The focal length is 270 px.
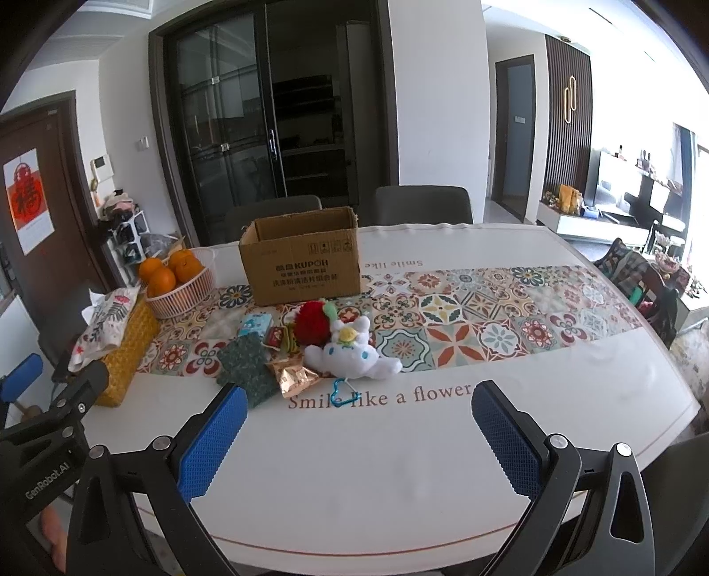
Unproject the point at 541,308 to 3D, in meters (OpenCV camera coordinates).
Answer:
(0.400, 0.008, 0.501)

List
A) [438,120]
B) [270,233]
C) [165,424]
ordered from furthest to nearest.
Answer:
1. [438,120]
2. [270,233]
3. [165,424]

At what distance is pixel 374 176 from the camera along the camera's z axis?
173.6cm

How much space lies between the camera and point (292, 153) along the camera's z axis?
304.6cm

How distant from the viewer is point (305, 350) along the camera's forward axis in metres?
0.43

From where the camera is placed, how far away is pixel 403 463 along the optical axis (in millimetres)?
300

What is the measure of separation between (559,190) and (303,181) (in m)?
3.08

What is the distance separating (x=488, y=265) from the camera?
2.127 feet

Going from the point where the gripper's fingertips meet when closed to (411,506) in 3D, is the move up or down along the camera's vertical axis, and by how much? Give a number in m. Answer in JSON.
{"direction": "down", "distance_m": 0.201}

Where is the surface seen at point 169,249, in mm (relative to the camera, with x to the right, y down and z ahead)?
(-1340, -395, 1569)

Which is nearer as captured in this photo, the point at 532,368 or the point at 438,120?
the point at 532,368

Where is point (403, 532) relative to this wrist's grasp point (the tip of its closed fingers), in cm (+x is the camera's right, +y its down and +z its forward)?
(5.0, 22.4, 9.9)

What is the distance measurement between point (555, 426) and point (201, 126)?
85.24 inches

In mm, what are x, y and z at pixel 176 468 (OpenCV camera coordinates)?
(-53, 47, 56)

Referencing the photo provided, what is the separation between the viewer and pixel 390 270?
0.65 m

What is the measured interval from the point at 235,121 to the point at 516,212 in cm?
331.0

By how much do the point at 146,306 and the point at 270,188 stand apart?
1390 millimetres

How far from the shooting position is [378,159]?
165.5 cm

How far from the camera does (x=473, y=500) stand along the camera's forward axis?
24.8cm

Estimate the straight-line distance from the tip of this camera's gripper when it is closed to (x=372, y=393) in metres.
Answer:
0.28

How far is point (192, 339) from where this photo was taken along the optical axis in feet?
1.65

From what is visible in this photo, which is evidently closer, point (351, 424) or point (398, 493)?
point (398, 493)

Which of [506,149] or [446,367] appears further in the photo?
[506,149]

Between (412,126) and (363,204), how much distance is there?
69.4 centimetres

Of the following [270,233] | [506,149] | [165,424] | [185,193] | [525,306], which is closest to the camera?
[165,424]

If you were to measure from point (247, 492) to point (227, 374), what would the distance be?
0.639 feet

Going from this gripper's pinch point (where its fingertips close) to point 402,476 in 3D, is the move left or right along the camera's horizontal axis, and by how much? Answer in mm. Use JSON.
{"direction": "right", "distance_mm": 52}
